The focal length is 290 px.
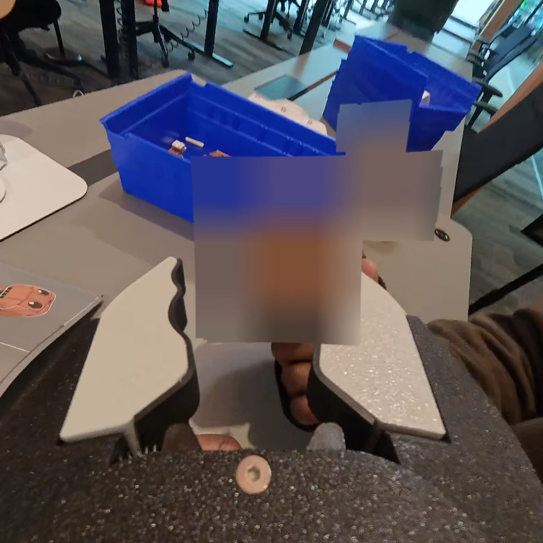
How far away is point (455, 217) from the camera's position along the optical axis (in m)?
2.40

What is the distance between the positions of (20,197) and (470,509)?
0.47m

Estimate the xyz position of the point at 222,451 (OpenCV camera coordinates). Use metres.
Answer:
(-0.009, 0.033, 0.052)

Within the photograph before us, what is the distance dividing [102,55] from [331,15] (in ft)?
13.87

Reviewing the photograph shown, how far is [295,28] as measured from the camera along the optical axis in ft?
13.31

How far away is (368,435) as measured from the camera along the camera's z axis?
6.4 cm

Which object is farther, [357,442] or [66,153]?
[66,153]

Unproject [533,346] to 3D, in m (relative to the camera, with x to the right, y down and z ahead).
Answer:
(0.270, 0.078, 0.313)

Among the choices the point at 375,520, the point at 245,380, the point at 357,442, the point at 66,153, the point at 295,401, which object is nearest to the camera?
the point at 375,520

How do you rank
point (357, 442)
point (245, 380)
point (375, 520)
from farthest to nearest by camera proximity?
point (245, 380)
point (357, 442)
point (375, 520)

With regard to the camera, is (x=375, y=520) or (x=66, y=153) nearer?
(x=375, y=520)

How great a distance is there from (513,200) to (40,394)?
382.2cm

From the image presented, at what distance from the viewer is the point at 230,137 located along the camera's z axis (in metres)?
0.50

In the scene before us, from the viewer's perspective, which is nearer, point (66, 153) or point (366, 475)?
point (366, 475)

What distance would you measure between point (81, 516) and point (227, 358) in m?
0.27

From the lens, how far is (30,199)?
0.34 meters

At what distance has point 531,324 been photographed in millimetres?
319

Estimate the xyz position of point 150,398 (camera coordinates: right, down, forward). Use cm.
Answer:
(-2.8, 2.9, 6.4)

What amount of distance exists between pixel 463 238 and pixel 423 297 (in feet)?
0.76

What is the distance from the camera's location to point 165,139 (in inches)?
18.28

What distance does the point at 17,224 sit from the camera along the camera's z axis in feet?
1.04

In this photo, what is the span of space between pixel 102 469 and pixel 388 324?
0.08 m

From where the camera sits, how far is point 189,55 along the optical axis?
2668 millimetres
